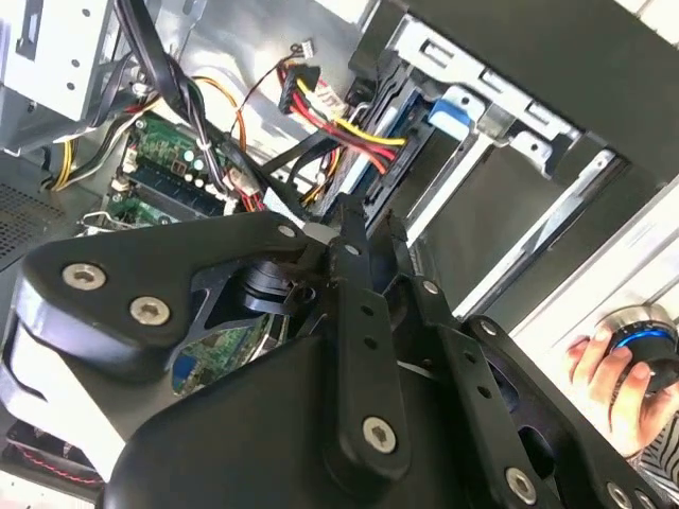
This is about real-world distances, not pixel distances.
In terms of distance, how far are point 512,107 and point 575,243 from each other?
0.065m

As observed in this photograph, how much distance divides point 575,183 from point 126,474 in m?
0.180

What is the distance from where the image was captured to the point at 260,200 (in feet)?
0.961

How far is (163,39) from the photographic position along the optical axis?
253 millimetres

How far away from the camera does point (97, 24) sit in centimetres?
15.9

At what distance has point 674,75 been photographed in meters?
0.144

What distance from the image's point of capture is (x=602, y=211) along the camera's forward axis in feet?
0.556

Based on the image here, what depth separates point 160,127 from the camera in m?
0.326

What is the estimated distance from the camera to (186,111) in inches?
10.11

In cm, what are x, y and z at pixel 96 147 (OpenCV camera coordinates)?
(-19.9, -8.6, 34.3)

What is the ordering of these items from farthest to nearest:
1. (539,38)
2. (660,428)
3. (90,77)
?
(660,428) → (90,77) → (539,38)

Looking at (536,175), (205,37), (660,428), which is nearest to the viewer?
(536,175)

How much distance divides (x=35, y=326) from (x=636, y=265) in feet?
1.469

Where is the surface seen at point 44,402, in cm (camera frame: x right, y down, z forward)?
(-5.1, 2.6, 7.2)

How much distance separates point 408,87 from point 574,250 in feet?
0.330

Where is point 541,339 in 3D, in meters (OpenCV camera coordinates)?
(0.209, 0.090, 0.429)

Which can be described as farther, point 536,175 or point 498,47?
point 536,175

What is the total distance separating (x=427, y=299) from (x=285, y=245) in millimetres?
42

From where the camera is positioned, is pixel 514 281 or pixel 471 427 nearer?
pixel 471 427

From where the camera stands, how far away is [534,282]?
0.188 m

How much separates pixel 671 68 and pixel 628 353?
31.8 cm

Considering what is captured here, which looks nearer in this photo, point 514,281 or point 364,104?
point 514,281

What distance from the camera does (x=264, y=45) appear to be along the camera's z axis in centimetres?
30.6
